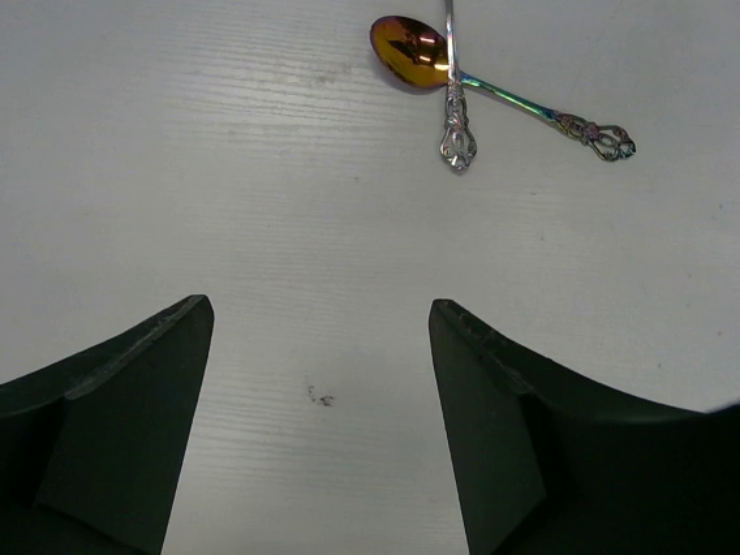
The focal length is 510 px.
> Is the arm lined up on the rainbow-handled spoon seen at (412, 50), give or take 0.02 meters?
no
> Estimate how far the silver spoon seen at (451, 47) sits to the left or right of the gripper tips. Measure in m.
0.067 right
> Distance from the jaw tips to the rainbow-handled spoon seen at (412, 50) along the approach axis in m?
0.173
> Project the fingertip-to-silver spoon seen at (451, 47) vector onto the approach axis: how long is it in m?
0.186
